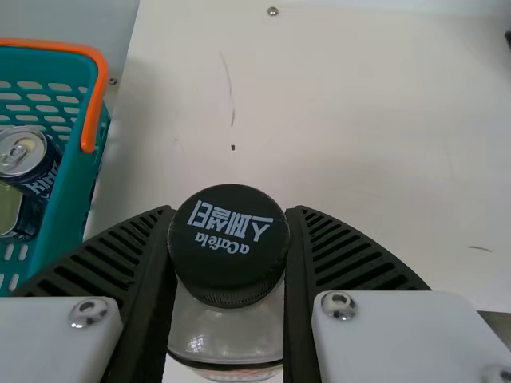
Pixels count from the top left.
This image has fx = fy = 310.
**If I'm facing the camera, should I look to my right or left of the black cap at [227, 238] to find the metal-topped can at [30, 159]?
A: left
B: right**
B

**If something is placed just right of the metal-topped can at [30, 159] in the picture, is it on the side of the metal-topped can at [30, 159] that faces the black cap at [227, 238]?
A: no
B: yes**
B

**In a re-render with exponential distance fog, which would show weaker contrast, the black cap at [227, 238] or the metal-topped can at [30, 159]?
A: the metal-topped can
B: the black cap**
A

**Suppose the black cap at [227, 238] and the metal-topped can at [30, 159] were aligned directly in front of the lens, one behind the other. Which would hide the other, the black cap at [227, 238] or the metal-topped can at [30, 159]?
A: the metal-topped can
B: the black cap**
B

